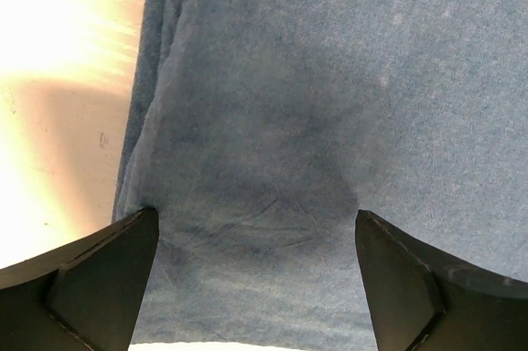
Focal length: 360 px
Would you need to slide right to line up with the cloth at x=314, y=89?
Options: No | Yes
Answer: Yes
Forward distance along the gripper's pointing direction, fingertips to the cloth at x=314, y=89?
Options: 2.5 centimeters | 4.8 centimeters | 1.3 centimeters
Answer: 2.5 centimeters
